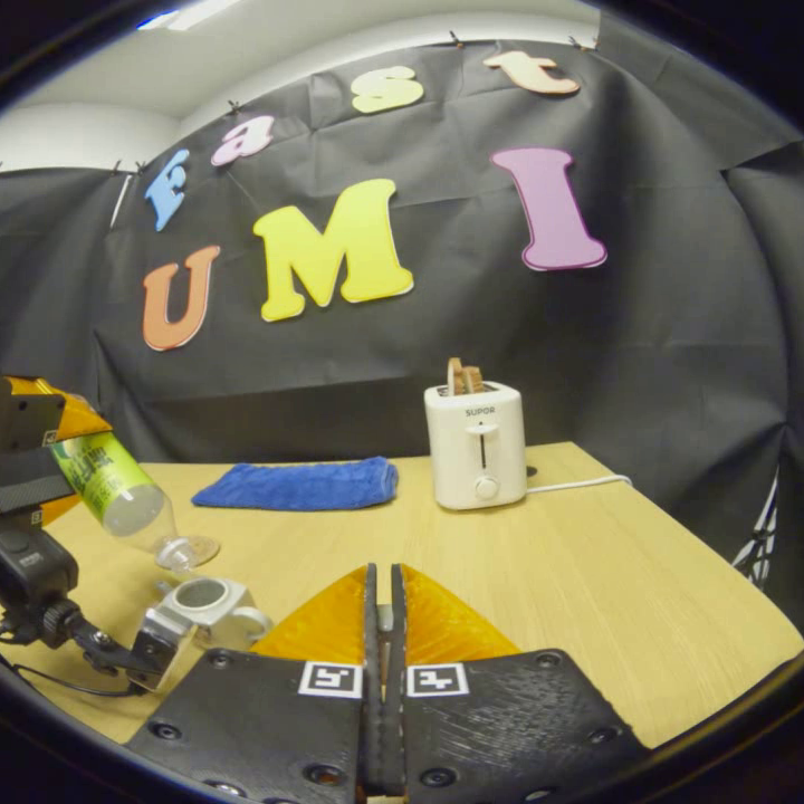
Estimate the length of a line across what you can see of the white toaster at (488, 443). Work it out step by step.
True span ≈ 12.0 cm
Opposite edges: (429, 449), (524, 441)
Apparent span = √((524 - 429)² + (449 - 441)²) = 95 px
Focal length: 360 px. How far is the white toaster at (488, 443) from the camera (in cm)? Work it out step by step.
Distance = focal length · true span / apparent span = 360 · 12.0 / 95 = 45.5 cm
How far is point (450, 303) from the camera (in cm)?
61.7
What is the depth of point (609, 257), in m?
0.485
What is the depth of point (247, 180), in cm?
74.0
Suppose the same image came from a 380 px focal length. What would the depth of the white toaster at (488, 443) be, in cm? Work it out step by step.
Distance = focal length · true span / apparent span = 380 · 12.0 / 95 = 48.0 cm
